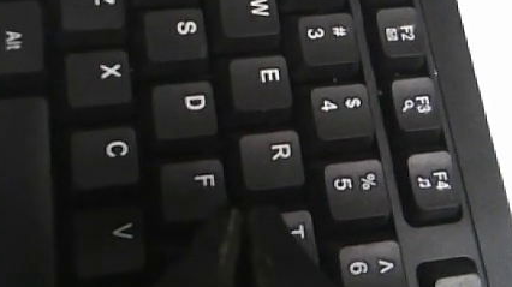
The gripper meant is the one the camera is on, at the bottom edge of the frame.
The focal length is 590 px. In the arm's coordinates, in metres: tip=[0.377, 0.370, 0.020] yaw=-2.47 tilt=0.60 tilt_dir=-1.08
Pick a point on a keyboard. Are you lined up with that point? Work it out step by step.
Keyboard: pixel (147, 41)
Where the gripper would land if lowered vertically: (236, 278)
Offset right in the image ≈ -0.021 m
Offset up in the image ≈ 0.054 m
Image right, in the arm's axes = (cos(yaw), sin(yaw)) = (cos(-2.47), sin(-2.47)) = (-0.783, -0.622)
Image up, in the arm's axes = (-sin(yaw), cos(yaw)) = (0.622, -0.783)
Move = offset right · image right + offset up · image up = -0.021 · (-0.783, -0.622) + 0.054 · (0.622, -0.783) = (0.050, -0.029) m
Target = tip + move = (0.377, 0.370) + (0.050, -0.029) = (0.427, 0.341) m
Distance to move = √(0.050² + (-0.029)²) = 0.058 m
Lined up (within 0.02 m)? 0.058 ≥ 0.02, so no
